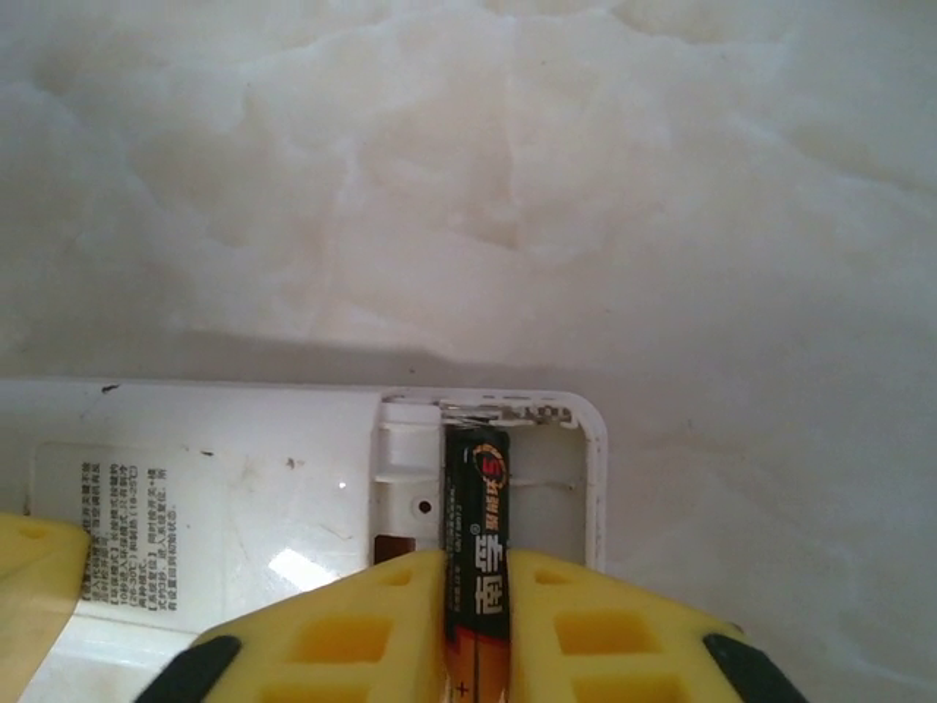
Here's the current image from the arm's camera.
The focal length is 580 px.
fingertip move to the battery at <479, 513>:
0.0 inches to the right, 0.5 inches up, 0.0 inches forward.
